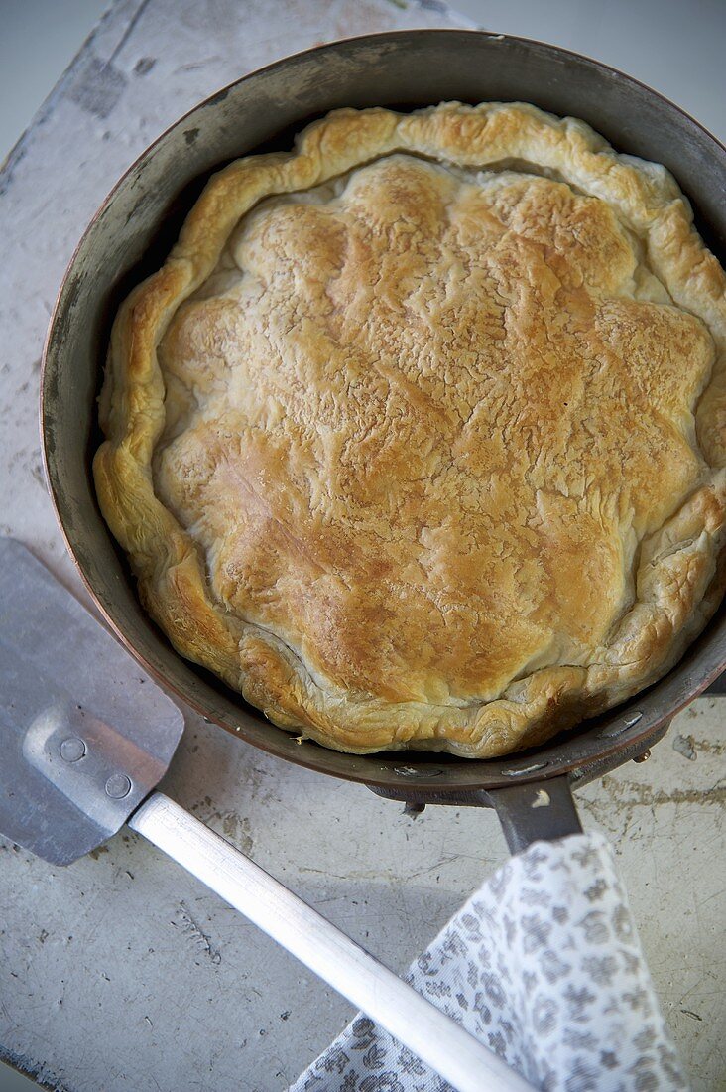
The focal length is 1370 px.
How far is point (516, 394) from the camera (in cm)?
49.5
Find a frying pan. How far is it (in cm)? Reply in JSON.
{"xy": [147, 247], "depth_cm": 54.9}
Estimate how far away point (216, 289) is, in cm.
53.6
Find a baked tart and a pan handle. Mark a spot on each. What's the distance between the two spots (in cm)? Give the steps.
Baked tart: at (426, 430), depth ≈ 49.3 cm
Pan handle: at (535, 811), depth ≈ 47.0 cm
Gap in the image plane ≈ 13.8 cm
Depth gap = 49.3 − 47.0 = 2.3 cm
Total distance = √(gap in the image plane² + depth gap²) = √(13.8² + 2.3²) = 14.0 cm
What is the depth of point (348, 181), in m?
0.543
